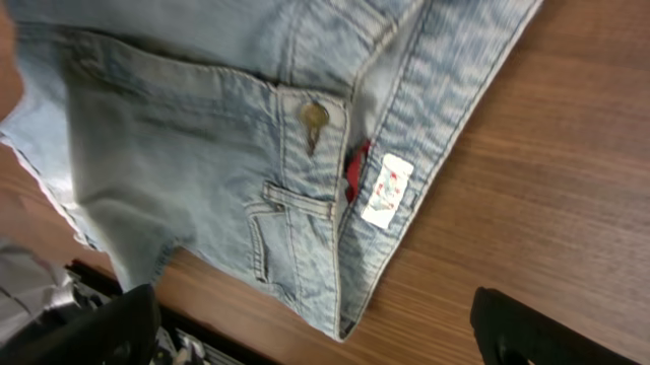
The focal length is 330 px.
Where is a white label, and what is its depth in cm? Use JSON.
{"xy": [386, 190], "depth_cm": 20.1}
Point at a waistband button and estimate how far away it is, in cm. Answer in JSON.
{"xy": [313, 117], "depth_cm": 18.9}
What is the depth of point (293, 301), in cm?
28.8
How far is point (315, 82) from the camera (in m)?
0.183
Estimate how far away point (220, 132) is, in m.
0.229
